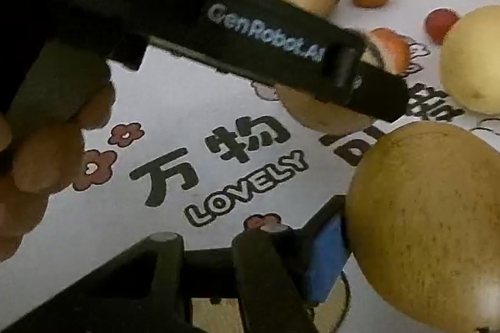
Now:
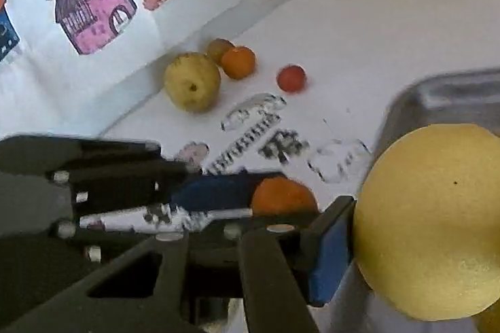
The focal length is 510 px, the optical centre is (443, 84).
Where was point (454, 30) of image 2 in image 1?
out of view
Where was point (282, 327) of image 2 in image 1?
on the gripper
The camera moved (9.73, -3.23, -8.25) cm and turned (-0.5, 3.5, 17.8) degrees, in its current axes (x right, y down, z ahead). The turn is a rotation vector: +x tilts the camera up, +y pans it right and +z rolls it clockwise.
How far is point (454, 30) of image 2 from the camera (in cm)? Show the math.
Match in image 1: out of view, so can't triangulate
Estimated depth ≈ 46.5 cm
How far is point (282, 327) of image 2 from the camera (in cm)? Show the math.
Match in image 1: it moves with the camera, so can't triangulate
Estimated depth ≈ 6.0 cm
